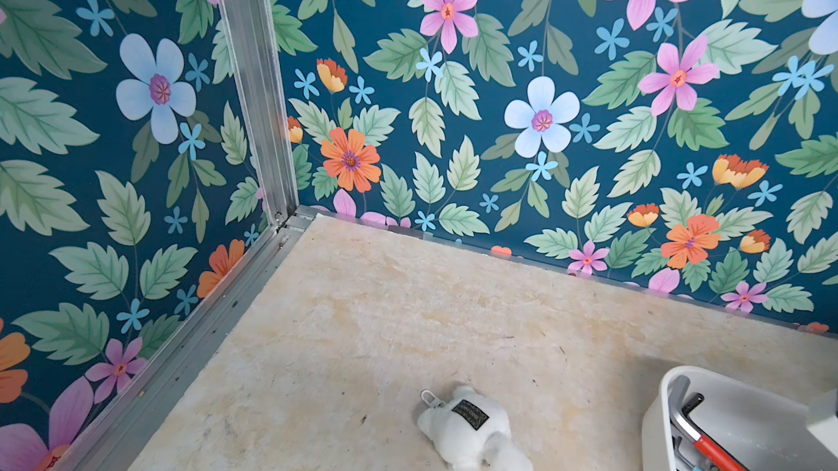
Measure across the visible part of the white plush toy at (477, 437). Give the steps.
Real size: about 6.4 cm
Edge pixels: (445, 462), (507, 414)
Apparent size = sqrt((507 - 445)^2 + (462 - 414)^2) = 78 px
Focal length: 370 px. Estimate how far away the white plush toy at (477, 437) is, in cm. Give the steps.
Depth = focal length * real size / apparent size = 370 * 6.4 / 78 = 30.4 cm
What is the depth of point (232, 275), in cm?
48.4
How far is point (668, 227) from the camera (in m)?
0.508
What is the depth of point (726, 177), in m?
0.461
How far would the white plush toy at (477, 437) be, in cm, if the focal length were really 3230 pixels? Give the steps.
Depth = focal length * real size / apparent size = 3230 * 6.4 / 78 = 265.0 cm
